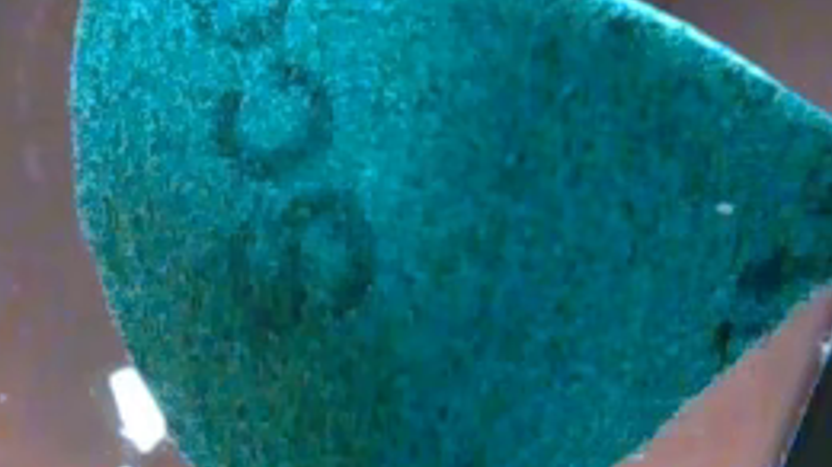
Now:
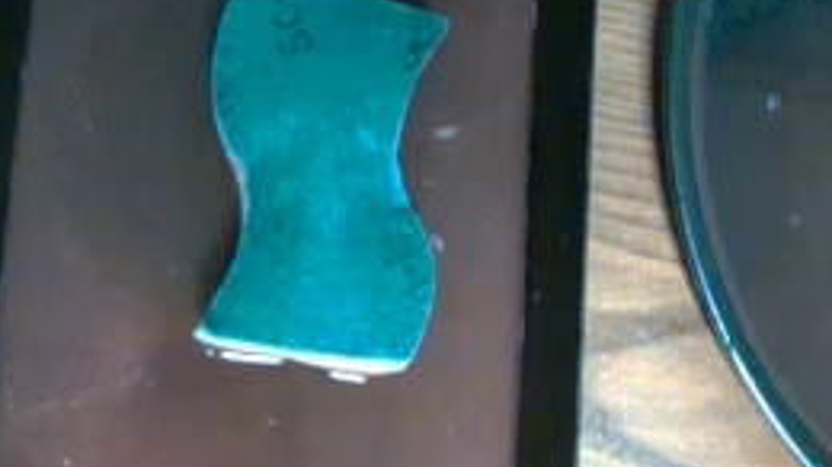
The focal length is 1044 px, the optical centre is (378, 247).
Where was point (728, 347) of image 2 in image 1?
out of view
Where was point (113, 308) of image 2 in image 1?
out of view
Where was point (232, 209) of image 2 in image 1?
hidden
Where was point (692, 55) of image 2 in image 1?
out of view
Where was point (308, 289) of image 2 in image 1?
out of view
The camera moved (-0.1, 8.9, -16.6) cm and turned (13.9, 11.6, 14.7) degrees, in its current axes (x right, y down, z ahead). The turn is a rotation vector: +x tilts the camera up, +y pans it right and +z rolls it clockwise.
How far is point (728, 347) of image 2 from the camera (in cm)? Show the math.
In image 1: out of view, so can't triangulate
Depth by eye ≈ 35.6 cm
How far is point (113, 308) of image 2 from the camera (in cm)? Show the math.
In image 1: out of view, so can't triangulate
Depth by eye ≈ 33.1 cm
